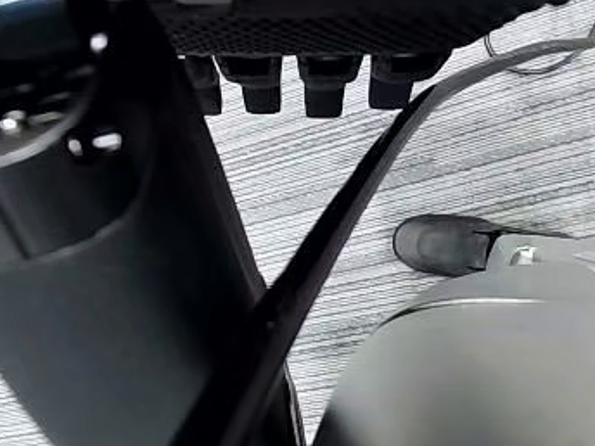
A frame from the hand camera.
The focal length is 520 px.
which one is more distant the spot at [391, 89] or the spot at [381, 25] spot at [391, 89]
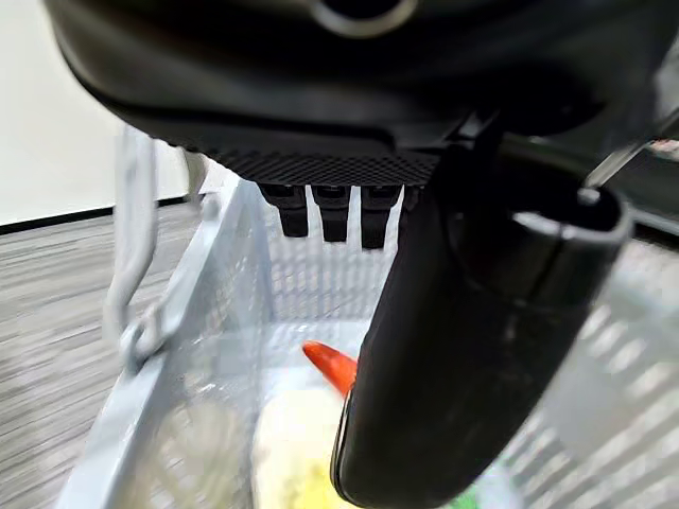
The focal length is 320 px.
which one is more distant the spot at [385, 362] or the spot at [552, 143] spot at [385, 362]
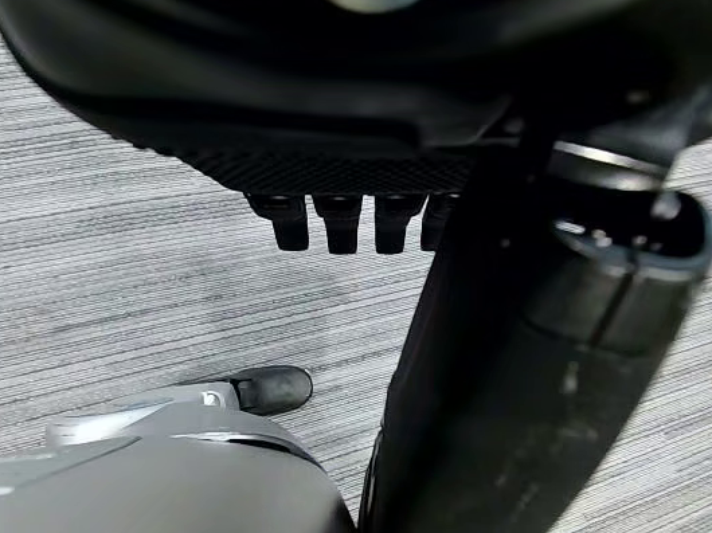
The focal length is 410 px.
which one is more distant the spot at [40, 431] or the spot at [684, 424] spot at [684, 424]
